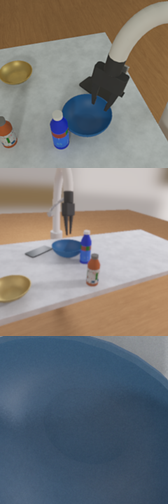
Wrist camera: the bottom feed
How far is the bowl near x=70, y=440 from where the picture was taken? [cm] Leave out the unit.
23.9

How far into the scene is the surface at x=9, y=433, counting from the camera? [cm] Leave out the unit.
23.7

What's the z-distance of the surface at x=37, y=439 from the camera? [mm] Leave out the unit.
245

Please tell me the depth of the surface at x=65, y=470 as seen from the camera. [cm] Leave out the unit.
25.5

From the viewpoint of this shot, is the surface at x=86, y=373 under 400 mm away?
Yes

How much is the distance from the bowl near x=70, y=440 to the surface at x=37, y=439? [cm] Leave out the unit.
2.8

